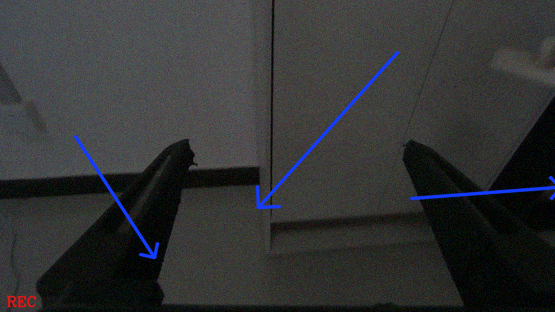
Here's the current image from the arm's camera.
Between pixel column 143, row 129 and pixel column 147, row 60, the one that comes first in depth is pixel column 147, row 60.
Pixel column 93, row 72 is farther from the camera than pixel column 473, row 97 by 5.5 inches.
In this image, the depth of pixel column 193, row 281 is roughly 22.2 inches.
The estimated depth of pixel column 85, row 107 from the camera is 23.1 inches.
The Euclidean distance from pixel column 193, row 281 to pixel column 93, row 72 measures 18.1 inches.
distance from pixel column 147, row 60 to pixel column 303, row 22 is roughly 14.3 inches
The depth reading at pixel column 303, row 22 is 12.6 inches.
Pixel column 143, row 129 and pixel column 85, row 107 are 4.7 inches apart.
